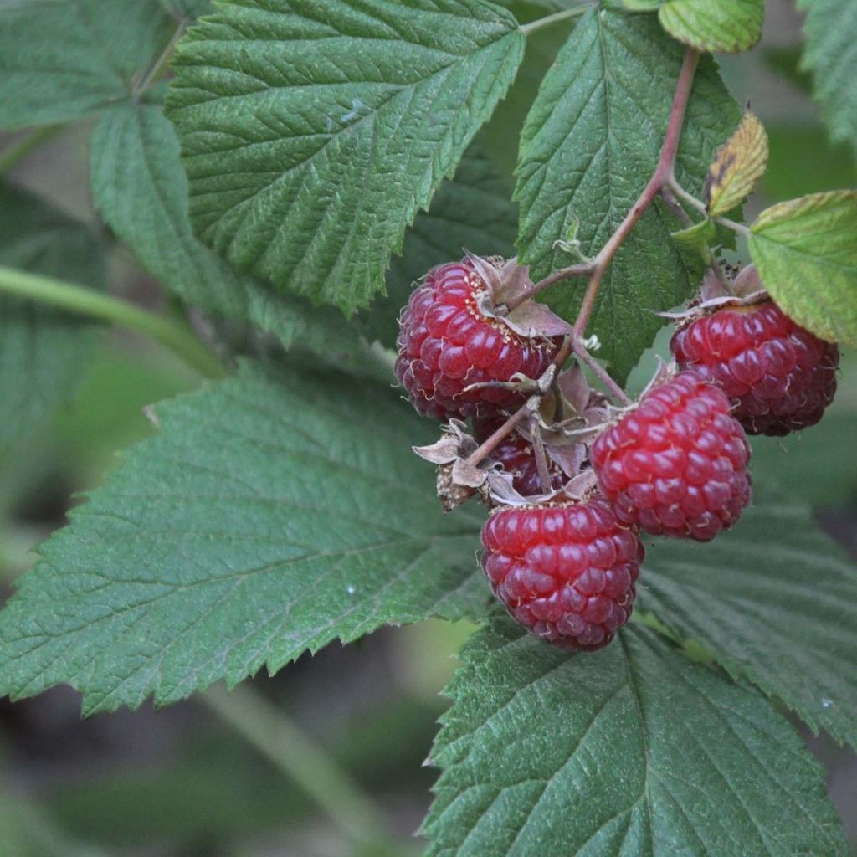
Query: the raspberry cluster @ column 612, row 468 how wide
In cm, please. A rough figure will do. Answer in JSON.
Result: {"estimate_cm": 4}
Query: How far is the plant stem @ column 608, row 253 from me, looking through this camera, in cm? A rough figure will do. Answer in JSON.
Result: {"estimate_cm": 19}
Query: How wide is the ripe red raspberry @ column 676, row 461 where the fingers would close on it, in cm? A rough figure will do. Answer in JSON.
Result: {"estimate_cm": 2}
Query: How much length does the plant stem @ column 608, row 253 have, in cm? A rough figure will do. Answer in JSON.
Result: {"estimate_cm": 5}
